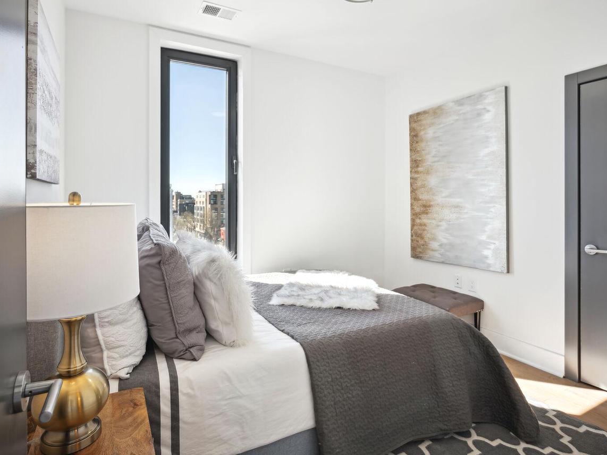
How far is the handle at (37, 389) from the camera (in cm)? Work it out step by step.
Edges: (52, 379), (41, 423)
Physical span ~ 7.7 cm
Apparent span = sqrt((52 - 41)**2 + (423 - 379)**2) = 45 px
Focal length ~ 320 px
Depth = focal length * physical span / apparent span = 320 * 7.7 / 45 = 54.8 cm
